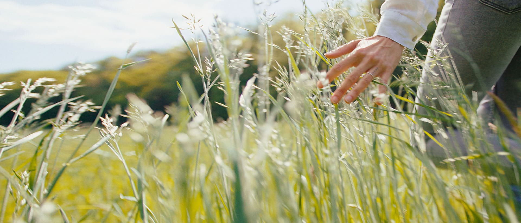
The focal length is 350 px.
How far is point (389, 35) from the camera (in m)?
0.711
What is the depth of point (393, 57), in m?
0.699
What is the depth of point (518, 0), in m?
0.845
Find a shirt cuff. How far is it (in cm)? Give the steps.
Pixel: (399, 29)
Edge pixels: (380, 20), (420, 37)
Apparent size = sqrt((420 - 380)**2 + (37 - 20)**2) = 43 px
True size ~ 9.0 cm
Depth = focal length * true size / apparent size = 350 * 9.0 / 43 = 73.3 cm
